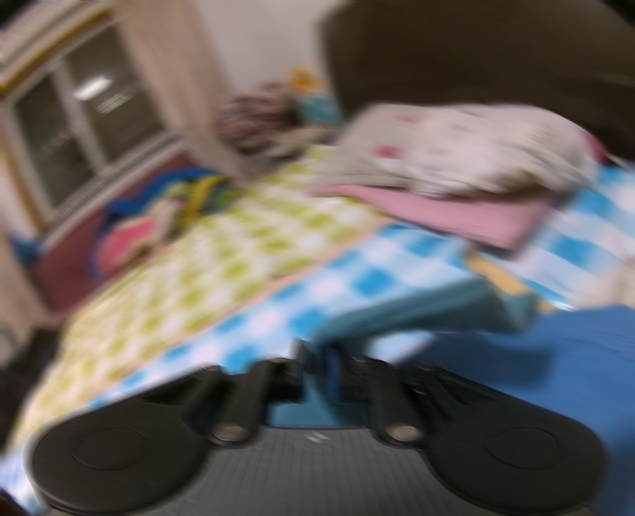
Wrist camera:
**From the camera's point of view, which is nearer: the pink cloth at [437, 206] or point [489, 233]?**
point [489, 233]

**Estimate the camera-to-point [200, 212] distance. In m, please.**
1.512 m

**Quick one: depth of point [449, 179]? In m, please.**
0.399 m

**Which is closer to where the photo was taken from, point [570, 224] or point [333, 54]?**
point [570, 224]

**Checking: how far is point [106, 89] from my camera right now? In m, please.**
1.482 m

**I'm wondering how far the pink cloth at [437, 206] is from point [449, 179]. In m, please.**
0.059 m

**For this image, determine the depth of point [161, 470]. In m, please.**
0.040 m

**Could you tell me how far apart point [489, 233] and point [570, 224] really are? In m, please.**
0.138 m

